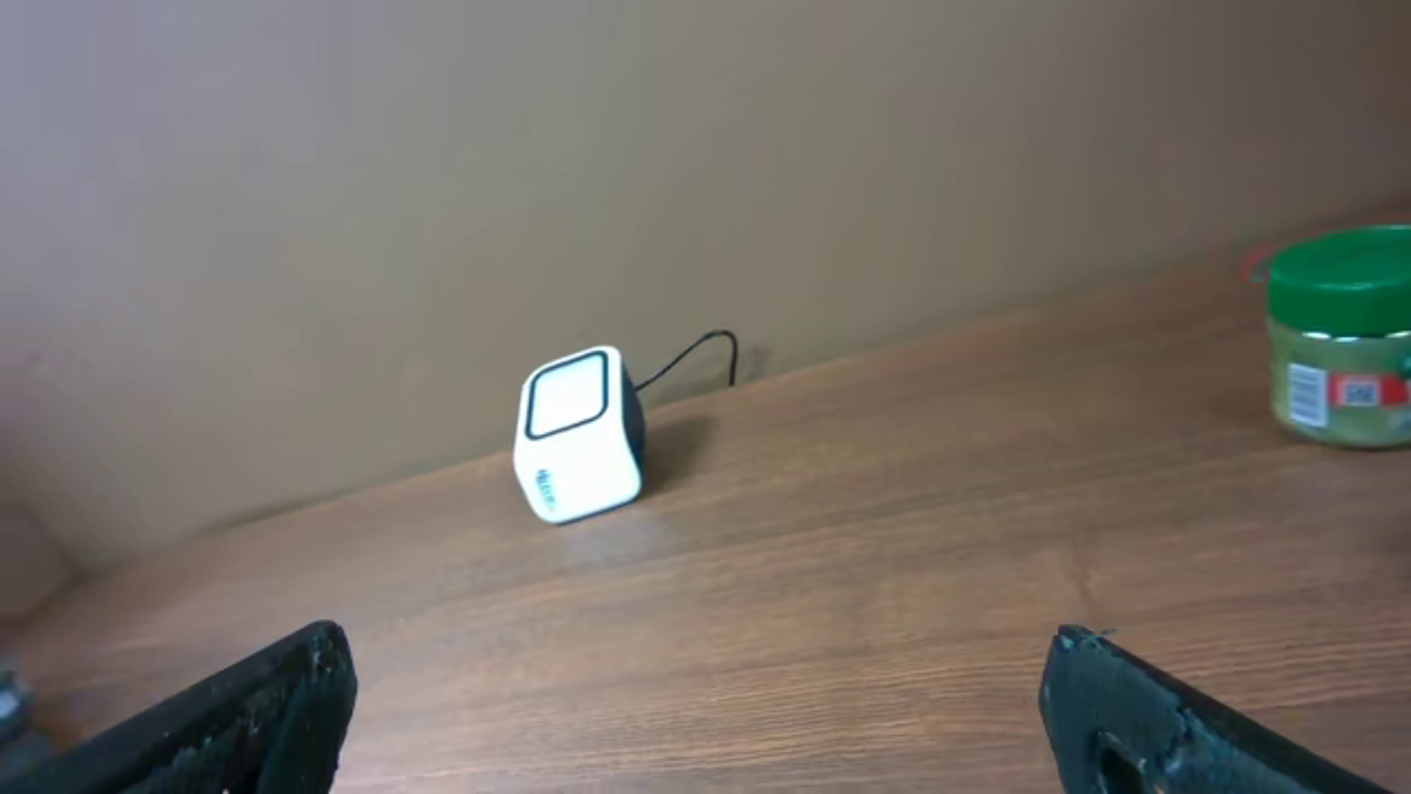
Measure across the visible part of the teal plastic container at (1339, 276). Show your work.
Actual span ≈ 9.9 cm
Edge pixels: (1339, 232), (1339, 444)
Span in pixels = 444 - 232 = 212 px
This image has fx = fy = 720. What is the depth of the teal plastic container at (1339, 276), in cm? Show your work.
Distance = focal length × actual span / span in pixels = 720 × 9.9 / 212 = 33.6 cm
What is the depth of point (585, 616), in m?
0.436
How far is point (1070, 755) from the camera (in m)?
0.088
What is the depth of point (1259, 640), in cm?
26.7
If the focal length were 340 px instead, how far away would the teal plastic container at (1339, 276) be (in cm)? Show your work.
Distance = focal length × actual span / span in pixels = 340 × 9.9 / 212 = 15.9 cm
